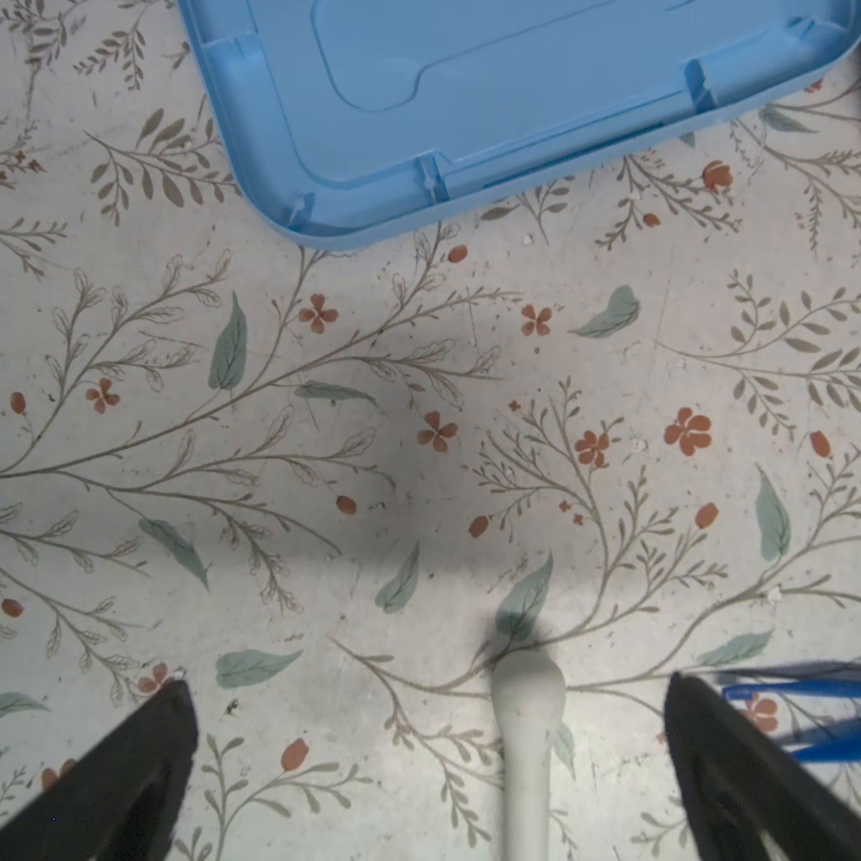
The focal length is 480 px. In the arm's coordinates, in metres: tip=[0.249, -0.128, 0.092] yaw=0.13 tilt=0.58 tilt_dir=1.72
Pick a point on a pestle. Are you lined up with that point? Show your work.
Pestle: at (527, 679)
Spot straight below the gripper: (429, 607)
Error right in the image ≈ 0.031 m
Error up in the image ≈ -0.016 m
Image right, in the arm's axes = (cos(yaw), sin(yaw)) = (cos(0.13), sin(0.13)) = (0.992, 0.130)
Image up, in the arm's axes = (-sin(yaw), cos(yaw)) = (-0.130, 0.992)
Move = error right × image right + error up × image up = 0.031 × (0.992, 0.130) + (-0.016) × (-0.130, 0.992) = (0.033, -0.012) m
New position = tip + move = (0.249, -0.128) + (0.033, -0.012) = (0.282, -0.140) m
Length of the move = √(0.033² + (-0.012)²) = 0.035 m
Lined up (within 0.02 m)? 0.035 ≥ 0.02, so no
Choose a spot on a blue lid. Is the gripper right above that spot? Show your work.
Blue lid: at (394, 112)
Spot straight below the gripper: (429, 607)
Error right in the image ≈ -0.013 m
Error up in the image ≈ 0.174 m
Image right, in the arm's axes = (cos(yaw), sin(yaw)) = (cos(0.13), sin(0.13)) = (0.992, 0.130)
Image up, in the arm's axes = (-sin(yaw), cos(yaw)) = (-0.130, 0.992)
Move = error right × image right + error up × image up = -0.013 × (0.992, 0.130) + 0.174 × (-0.130, 0.992) = (-0.036, 0.171) m
New position = tip + move = (0.249, -0.128) + (-0.036, 0.171) = (0.213, 0.043) m
Length of the move = √((-0.036)² + 0.171²) = 0.175 m
Lined up (within 0.02 m)? 0.175 ≥ 0.02, so no
